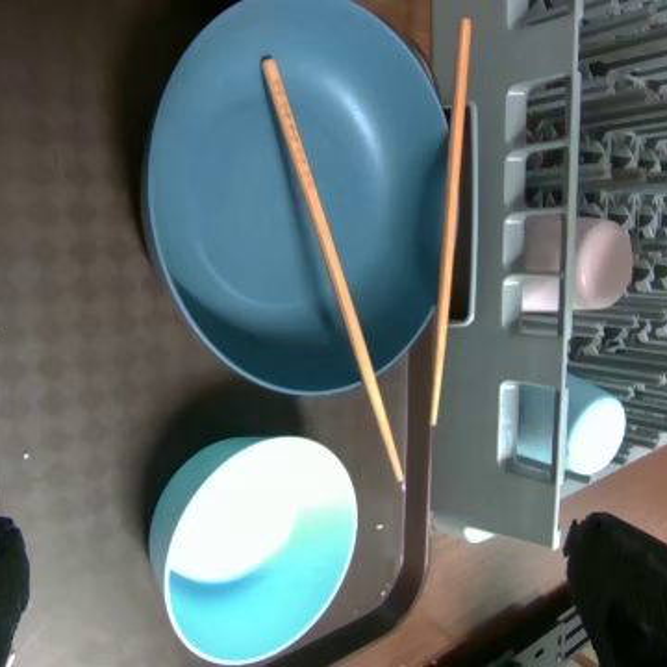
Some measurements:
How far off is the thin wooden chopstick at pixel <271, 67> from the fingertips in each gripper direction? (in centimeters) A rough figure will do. 1 centimeter left, 6 centimeters up and 28 centimeters forward in the gripper frame.
